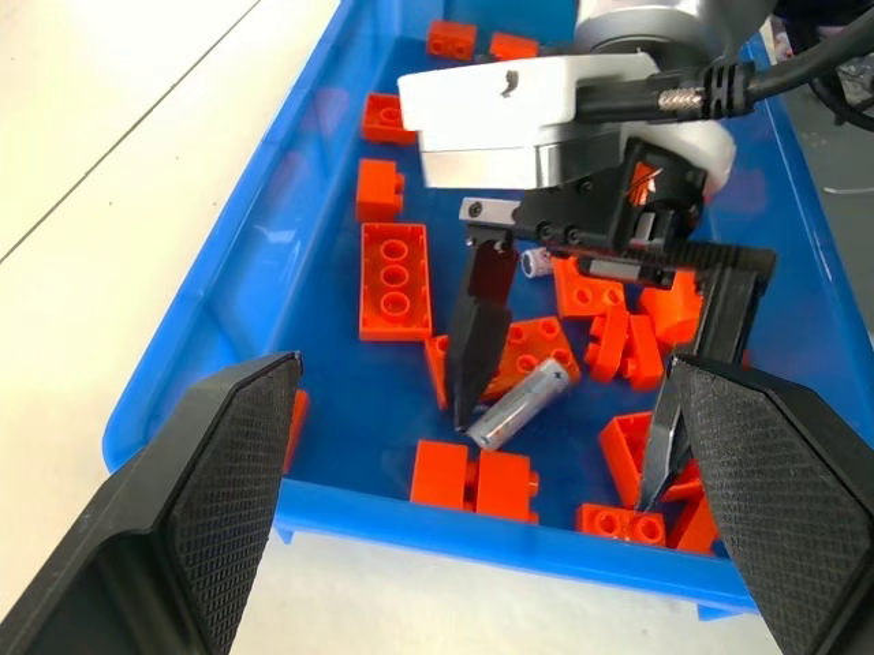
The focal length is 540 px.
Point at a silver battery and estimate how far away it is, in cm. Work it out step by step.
Pixel: (548, 381)
Edges: (478, 444), (562, 368)
Span in the image = √((562 - 478)² + (444 - 368)²) = 113 px
Real span ≈ 4.4 cm
Depth = focal length · real span / span in the image = 540 · 4.4 / 113 = 21.0 cm
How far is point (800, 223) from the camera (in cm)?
21.5
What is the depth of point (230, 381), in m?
0.077
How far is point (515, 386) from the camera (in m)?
0.210
